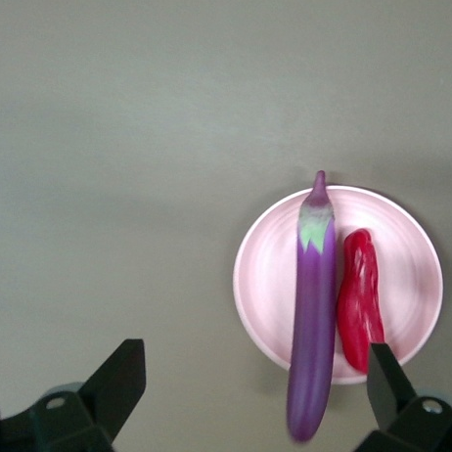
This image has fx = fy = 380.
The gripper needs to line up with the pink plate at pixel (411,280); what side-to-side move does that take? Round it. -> 14 centimeters right
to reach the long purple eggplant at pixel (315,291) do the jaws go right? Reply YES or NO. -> YES
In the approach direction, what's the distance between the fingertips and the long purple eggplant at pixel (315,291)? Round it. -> 17 centimeters
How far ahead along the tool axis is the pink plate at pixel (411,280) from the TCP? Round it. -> 20 centimeters
